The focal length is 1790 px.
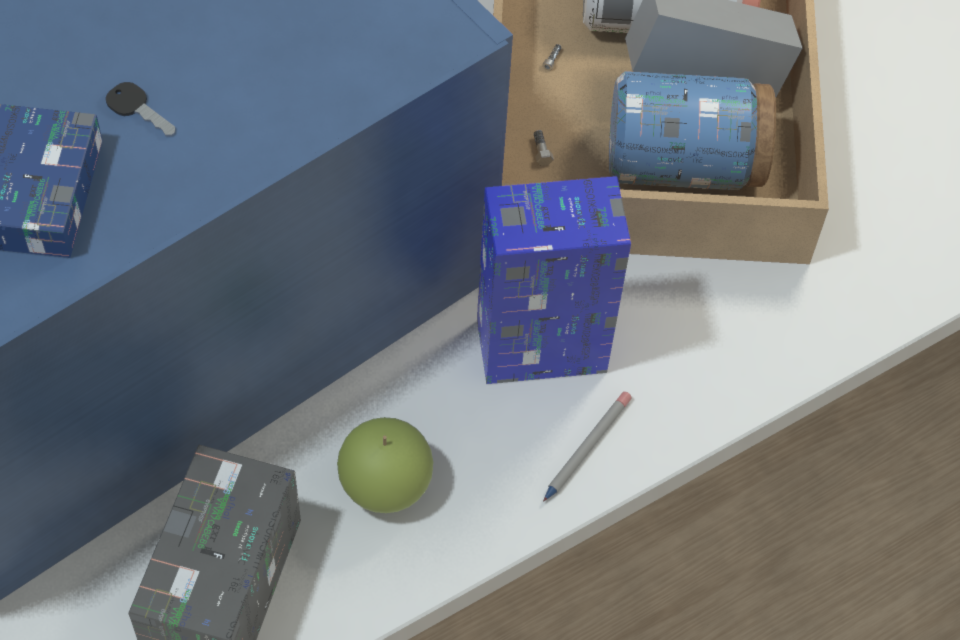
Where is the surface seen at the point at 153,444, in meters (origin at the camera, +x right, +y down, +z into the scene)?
(-0.223, 0.085, 1.224)

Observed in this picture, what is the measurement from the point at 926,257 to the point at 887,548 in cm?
74.0

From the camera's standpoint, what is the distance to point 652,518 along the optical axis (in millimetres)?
2086

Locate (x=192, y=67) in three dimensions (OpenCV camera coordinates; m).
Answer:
(-0.183, -0.160, 1.137)

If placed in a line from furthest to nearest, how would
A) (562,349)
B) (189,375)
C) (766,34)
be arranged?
1. (766,34)
2. (562,349)
3. (189,375)

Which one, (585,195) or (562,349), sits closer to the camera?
(585,195)

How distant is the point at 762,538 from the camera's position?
207.7 cm

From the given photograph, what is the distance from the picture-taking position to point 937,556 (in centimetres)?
207.2

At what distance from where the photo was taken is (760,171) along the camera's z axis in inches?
54.72

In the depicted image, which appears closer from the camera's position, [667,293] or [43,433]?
[43,433]

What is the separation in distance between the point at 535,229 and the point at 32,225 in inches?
13.48

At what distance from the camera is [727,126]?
4.501 feet

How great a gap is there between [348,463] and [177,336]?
0.169m

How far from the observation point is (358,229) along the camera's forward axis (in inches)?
47.24

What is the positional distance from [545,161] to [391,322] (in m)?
0.208

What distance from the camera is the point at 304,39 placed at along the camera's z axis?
1.153m

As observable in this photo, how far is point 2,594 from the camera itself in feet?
4.046

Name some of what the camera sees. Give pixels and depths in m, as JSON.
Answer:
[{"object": "box", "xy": [551, 278], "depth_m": 1.228}, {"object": "bolt", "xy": [543, 152], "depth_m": 1.440}]
